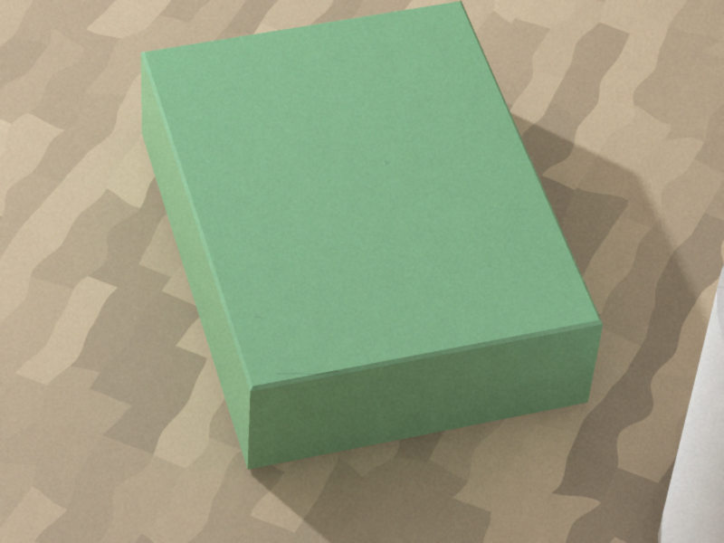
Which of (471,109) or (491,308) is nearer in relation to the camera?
(491,308)

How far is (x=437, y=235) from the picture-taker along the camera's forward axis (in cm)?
62.9

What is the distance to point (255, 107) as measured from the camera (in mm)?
654

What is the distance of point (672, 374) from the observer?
646 mm

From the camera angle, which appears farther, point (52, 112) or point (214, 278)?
point (52, 112)

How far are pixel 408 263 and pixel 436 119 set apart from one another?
1.90 inches

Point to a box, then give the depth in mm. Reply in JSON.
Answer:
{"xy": [364, 233], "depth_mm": 629}

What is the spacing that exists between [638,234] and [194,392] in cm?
12.4

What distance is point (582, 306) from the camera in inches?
24.31

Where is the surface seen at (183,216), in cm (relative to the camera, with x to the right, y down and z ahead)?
(-4.4, -1.3, 64.6)

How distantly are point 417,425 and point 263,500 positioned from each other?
4.1 cm

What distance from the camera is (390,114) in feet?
2.15

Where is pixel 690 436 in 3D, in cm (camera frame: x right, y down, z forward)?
(7.1, 3.6, 57.2)

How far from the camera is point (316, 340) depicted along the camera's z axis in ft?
1.99

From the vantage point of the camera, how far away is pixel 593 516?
0.62 metres

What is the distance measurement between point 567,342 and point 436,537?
0.06 meters

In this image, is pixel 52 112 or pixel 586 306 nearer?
pixel 586 306

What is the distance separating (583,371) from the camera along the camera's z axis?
2.059ft
